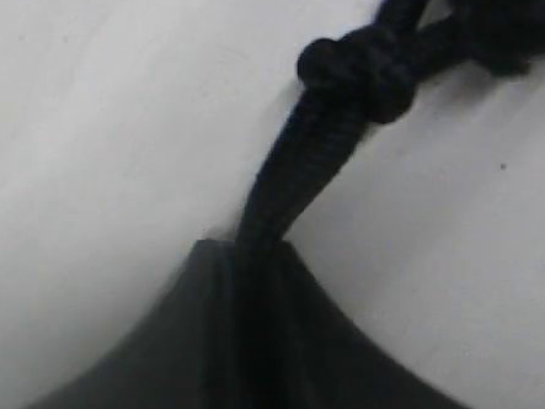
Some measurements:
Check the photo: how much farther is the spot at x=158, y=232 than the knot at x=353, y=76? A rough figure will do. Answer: ~22 millimeters
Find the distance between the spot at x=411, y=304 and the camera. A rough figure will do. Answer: ~133 millimeters
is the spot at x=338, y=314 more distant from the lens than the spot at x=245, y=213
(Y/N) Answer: N
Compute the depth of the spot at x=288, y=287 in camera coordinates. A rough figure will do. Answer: ~96 millimeters
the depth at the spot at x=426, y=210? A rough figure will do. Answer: ~131 millimeters
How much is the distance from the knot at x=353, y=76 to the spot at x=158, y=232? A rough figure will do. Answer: ~55 millimeters
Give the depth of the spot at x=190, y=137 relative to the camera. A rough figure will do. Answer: ~133 millimeters
